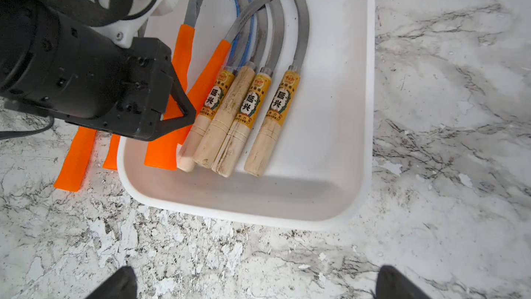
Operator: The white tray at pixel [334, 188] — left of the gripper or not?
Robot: Nope.
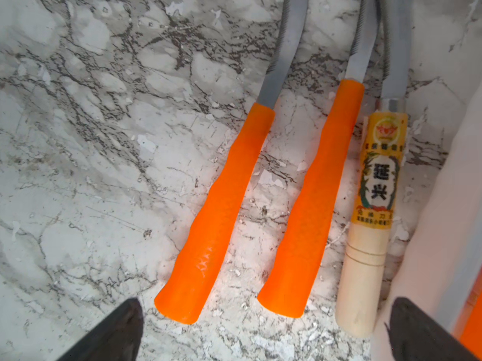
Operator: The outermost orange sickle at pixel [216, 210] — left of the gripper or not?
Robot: Yep.
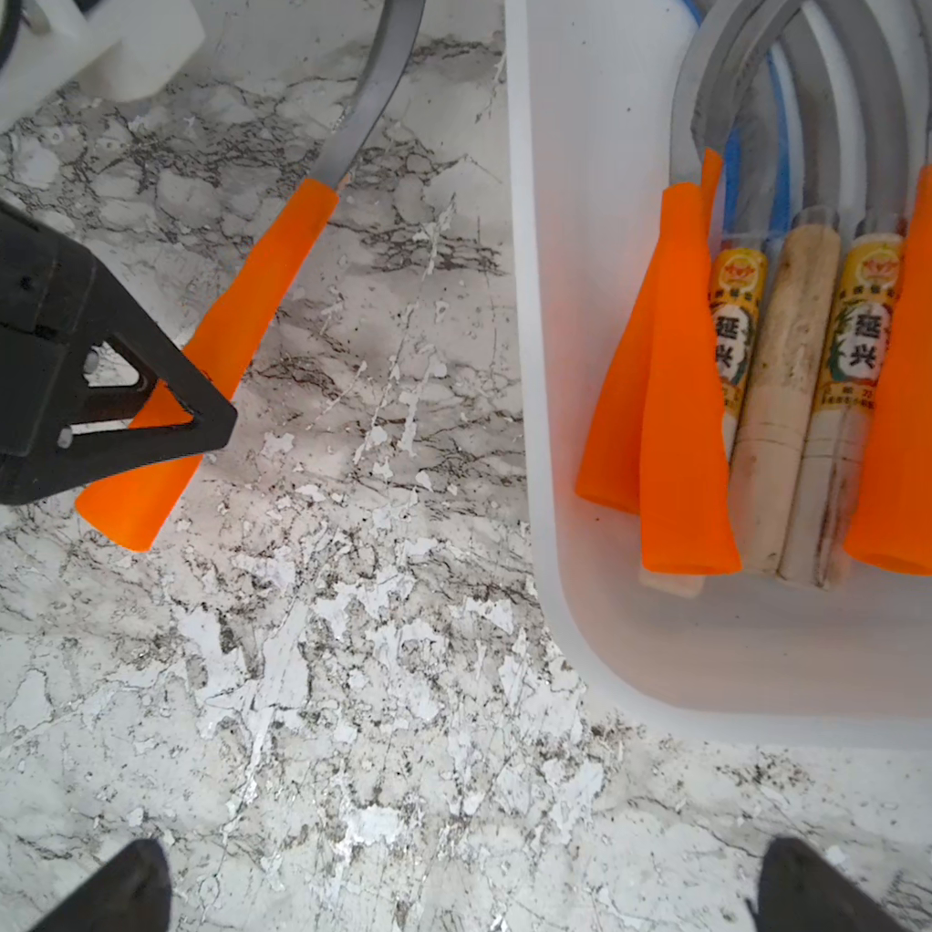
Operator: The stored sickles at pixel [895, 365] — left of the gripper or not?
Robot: Nope.
